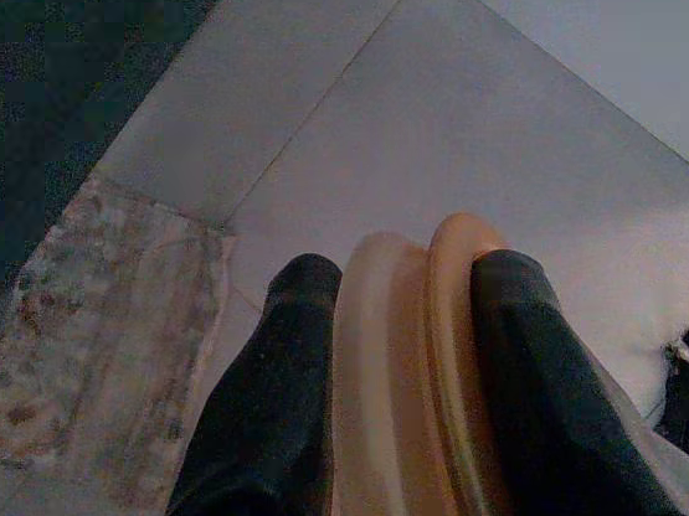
[request] Let me know the depth of pixel (46, 480).
[reply] 73 centimetres
[request] Let me know the depth of pixel (359, 211).
[reply] 67 centimetres
[request] Let me know the depth of pixel (474, 376).
[reply] 7 centimetres
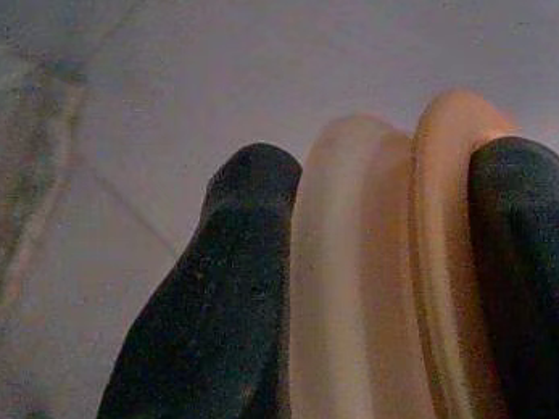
[request] Let me know the depth of pixel (131, 102).
[reply] 70 centimetres
[request] Let me know the depth of pixel (62, 184).
[reply] 72 centimetres
[request] Let me know the depth of pixel (240, 71).
[reply] 68 centimetres
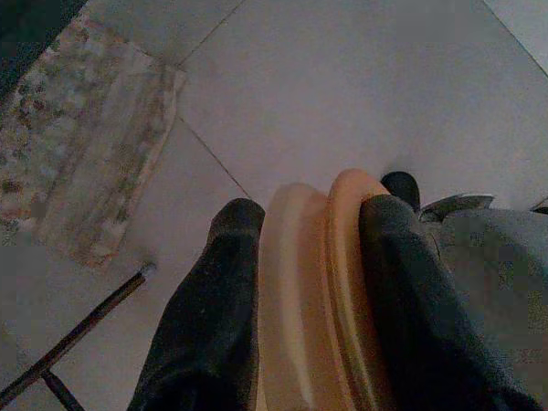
[request] Let me know the depth of pixel (370, 86).
[reply] 62 centimetres
[request] Let me know the depth of pixel (324, 228).
[reply] 8 centimetres
[request] Let me know the depth of pixel (225, 165).
[reply] 68 centimetres
